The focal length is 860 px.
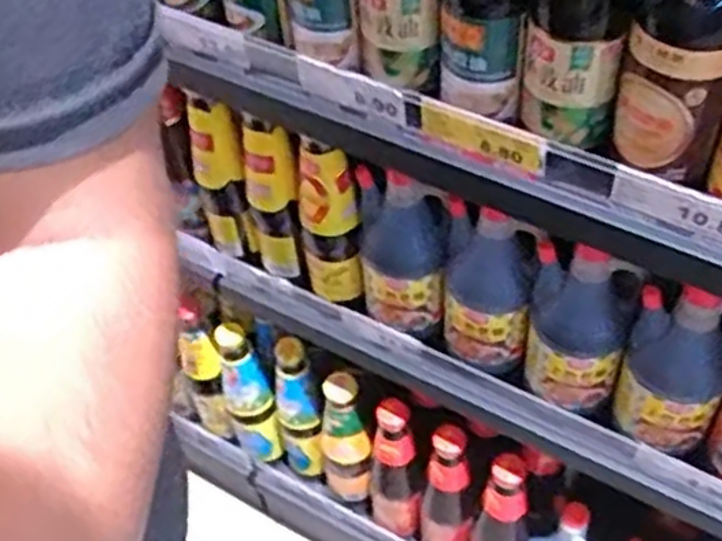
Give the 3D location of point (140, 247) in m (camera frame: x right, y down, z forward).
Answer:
(-0.066, -0.007, 0.262)

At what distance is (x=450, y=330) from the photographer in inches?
32.15

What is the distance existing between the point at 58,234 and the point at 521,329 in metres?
0.57

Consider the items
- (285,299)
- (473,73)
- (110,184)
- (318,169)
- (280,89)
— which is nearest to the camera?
(110,184)

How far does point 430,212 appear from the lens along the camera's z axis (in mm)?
756

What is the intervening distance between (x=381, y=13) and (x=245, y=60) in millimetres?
144

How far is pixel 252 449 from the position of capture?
1172mm

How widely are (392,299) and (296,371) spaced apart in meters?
0.26

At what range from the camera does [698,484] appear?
0.73 metres

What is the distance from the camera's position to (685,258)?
0.54 metres

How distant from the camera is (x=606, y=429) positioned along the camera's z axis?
75.5 centimetres

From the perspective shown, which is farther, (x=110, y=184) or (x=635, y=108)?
(x=635, y=108)

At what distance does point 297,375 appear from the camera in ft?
3.37

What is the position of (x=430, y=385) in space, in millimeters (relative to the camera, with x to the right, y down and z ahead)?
(70, 114, 844)

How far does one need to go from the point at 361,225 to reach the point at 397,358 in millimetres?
147

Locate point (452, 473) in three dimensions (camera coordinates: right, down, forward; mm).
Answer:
(103, 225, 942)

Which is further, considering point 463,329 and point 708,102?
point 463,329

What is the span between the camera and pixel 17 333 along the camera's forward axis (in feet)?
0.86

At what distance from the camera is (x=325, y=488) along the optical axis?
3.769ft

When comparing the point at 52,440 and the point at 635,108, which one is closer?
the point at 52,440

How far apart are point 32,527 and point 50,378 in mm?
45

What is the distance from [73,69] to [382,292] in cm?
59.6

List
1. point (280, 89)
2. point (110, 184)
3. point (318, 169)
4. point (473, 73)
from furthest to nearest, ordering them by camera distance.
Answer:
point (318, 169)
point (280, 89)
point (473, 73)
point (110, 184)
